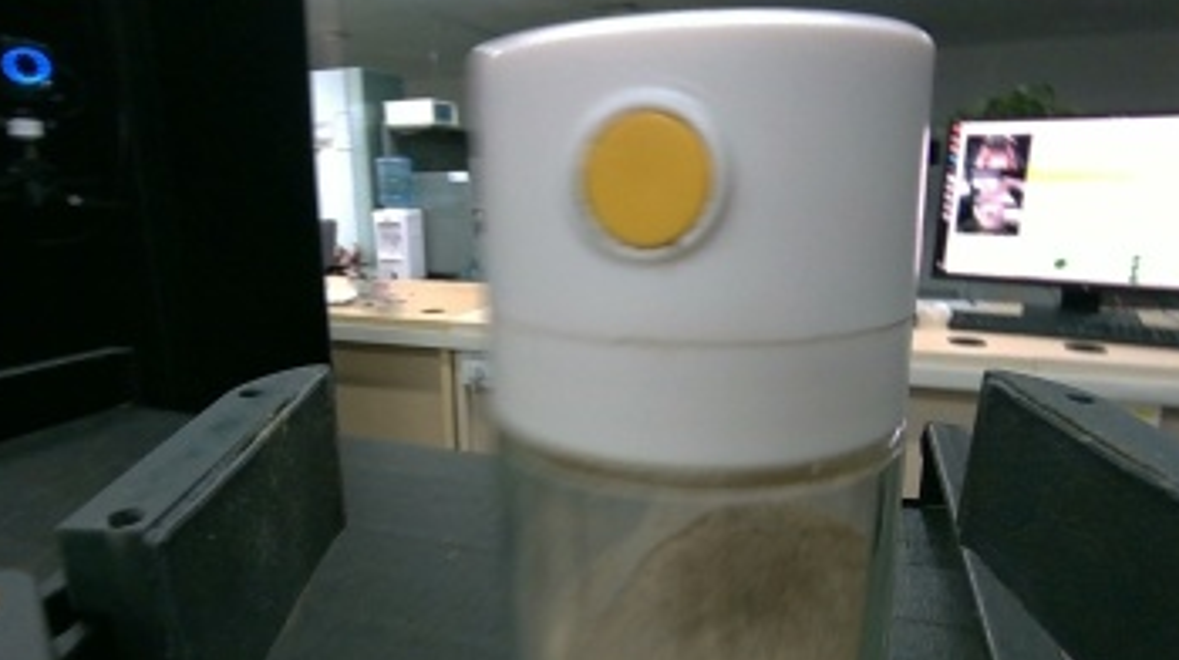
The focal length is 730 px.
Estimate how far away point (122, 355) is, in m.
0.342
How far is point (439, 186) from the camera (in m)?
4.810
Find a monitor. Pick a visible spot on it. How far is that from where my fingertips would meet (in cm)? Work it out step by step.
Where the fingertips would meet: pixel (639, 407), depth ≈ 11.2 cm
Monitor: pixel (1096, 207), depth ≈ 133.5 cm
Forward = object depth - fingertip depth = 133.5 - 11.2 = 122.3 cm
Right of the fingertips ≈ 94.1 cm
Down from the fingertips ≈ -27.9 cm
Total distance = sqrt(forward^2 + right^2 + down^2) = sqrt(122.3^2 + 94.1^2 + (-27.9)^2) = 156.8 cm
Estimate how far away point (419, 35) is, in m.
5.329
